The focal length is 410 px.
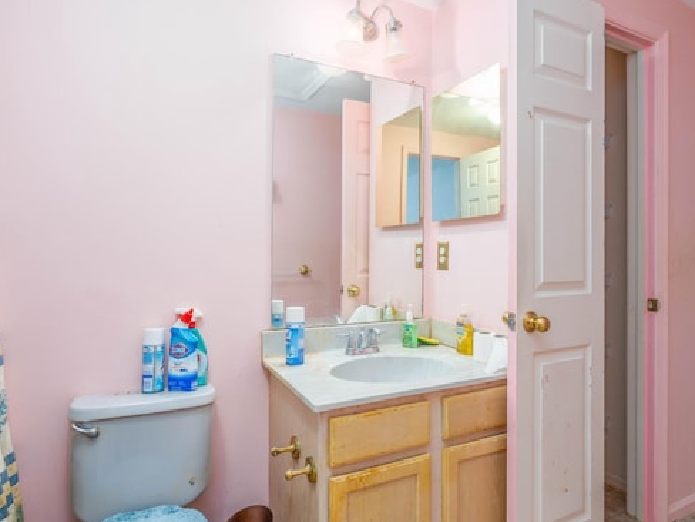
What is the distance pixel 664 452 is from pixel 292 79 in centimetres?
224

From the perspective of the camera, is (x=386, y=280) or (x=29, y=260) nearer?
(x=29, y=260)

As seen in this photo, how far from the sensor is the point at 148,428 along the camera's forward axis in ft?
4.16

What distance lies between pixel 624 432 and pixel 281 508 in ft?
5.86

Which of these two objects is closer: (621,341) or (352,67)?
(352,67)

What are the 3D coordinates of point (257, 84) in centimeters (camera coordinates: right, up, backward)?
(-34, 67, -153)

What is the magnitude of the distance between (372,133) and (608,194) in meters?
1.32

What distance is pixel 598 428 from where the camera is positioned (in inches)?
56.0

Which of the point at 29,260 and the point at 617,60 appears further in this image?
the point at 617,60

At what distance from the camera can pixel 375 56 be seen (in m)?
1.74

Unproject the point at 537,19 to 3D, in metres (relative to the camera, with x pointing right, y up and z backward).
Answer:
(0.59, 0.75, -1.25)

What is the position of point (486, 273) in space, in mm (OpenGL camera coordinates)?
(544, -46, -1597)

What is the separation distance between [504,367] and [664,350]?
3.15 ft

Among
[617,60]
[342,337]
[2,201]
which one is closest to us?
[2,201]

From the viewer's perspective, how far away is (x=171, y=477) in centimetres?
129

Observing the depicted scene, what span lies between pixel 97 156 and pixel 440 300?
1431mm

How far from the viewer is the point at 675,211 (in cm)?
183

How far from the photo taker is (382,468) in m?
1.18

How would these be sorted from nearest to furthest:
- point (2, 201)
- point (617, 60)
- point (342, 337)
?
1. point (2, 201)
2. point (342, 337)
3. point (617, 60)

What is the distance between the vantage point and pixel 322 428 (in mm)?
1104

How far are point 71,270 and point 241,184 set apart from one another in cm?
61

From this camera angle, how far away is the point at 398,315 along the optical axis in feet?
6.06

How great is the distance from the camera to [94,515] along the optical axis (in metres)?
1.22
